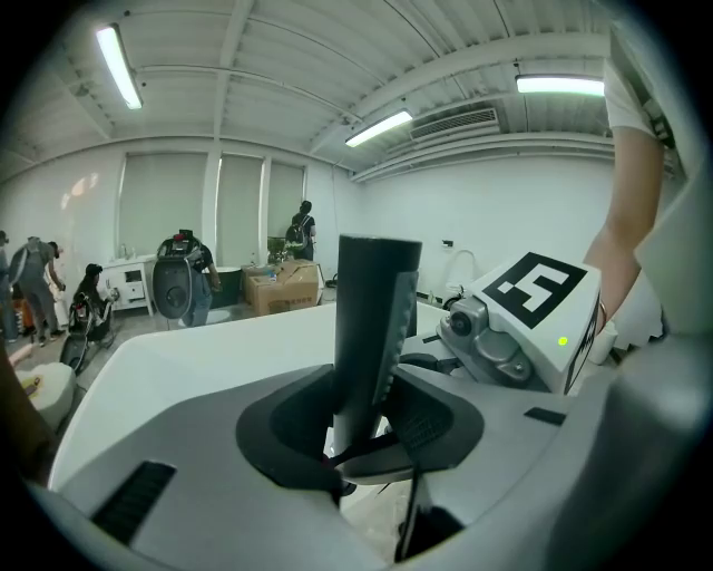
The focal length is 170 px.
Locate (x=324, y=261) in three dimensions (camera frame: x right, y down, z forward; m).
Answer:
(-0.977, -0.529, 4.569)

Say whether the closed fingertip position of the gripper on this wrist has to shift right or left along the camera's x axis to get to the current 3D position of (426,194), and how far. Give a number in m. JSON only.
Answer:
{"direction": "right", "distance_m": 1.526}

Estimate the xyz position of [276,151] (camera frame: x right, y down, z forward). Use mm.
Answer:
(-1919, -2982, 3099)

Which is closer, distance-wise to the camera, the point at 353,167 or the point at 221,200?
the point at 221,200

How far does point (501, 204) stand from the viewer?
2.426 m

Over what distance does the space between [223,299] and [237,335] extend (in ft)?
8.359

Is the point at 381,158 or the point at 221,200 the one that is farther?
the point at 381,158

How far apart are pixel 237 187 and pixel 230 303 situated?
7.901 feet

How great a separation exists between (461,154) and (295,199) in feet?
12.696

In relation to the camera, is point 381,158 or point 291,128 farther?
point 381,158

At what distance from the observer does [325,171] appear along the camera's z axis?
405.6 cm

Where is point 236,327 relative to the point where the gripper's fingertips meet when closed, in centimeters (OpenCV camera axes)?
(-58.1, 16.3, 56.0)

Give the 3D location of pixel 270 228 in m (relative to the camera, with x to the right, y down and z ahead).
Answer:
(-2.053, -1.201, 3.504)

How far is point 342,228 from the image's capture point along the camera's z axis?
186.38 inches

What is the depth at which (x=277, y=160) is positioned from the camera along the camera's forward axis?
126.12 inches

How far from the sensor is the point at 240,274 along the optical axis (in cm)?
258.0

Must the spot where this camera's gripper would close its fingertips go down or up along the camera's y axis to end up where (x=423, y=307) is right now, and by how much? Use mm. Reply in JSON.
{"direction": "down", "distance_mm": 134}

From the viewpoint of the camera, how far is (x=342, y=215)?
15.317ft

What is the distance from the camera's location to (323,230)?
436.6 cm

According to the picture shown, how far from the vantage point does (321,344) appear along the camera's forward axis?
721 millimetres

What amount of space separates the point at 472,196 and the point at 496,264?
1417mm

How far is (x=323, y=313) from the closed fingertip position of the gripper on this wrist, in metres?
0.851

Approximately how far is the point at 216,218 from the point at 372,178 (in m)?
4.187

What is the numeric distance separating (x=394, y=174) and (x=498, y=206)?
2.667 metres

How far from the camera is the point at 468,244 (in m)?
3.041
